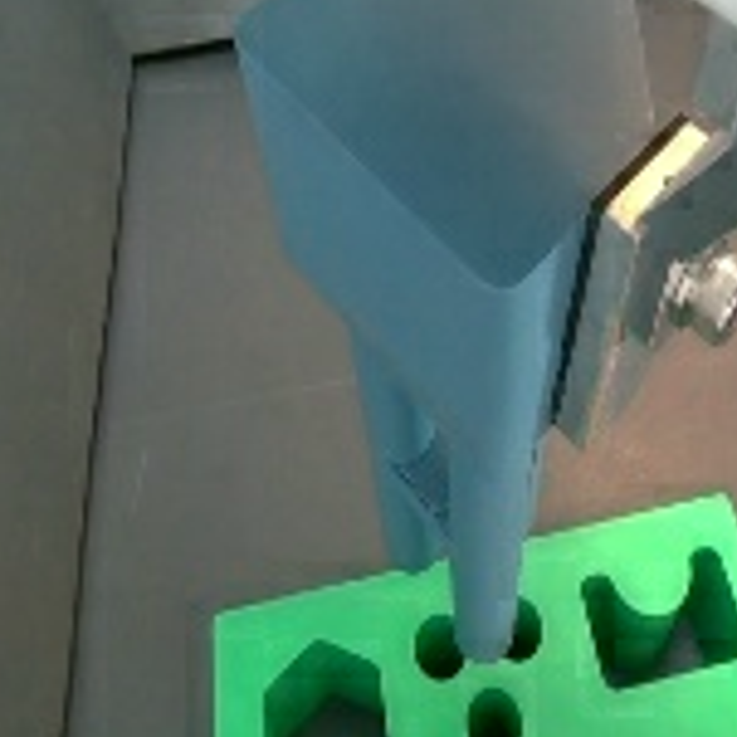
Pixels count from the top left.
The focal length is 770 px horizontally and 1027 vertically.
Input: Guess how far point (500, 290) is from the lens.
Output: 10.8 centimeters or so.
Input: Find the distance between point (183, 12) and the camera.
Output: The depth is 58.2 centimeters.
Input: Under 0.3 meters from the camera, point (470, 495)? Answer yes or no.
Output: Yes
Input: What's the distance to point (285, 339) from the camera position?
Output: I'd estimate 45.8 centimeters.
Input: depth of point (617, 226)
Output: 10.8 centimeters.
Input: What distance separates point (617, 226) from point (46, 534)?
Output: Straight line: 34.8 centimeters.
